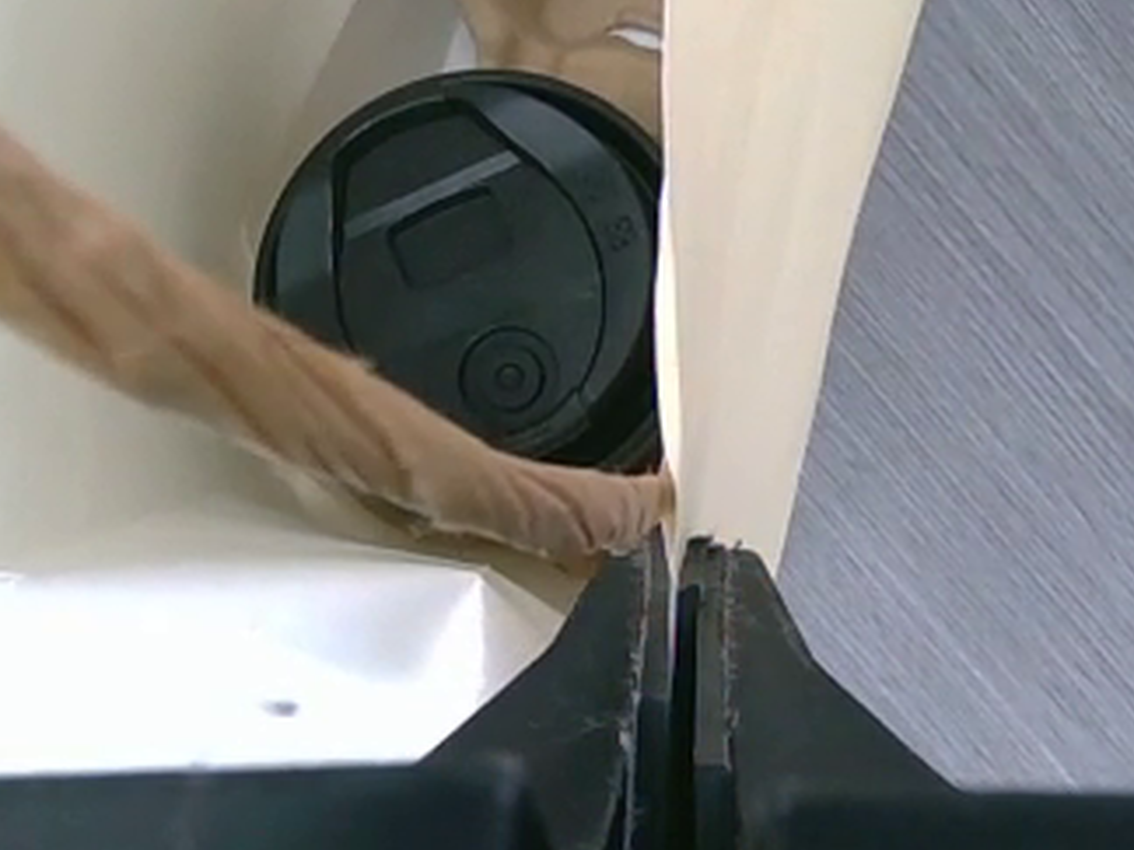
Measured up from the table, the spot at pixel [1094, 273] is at 0.0 centimetres.
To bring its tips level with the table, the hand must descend 22.3 centimetres.
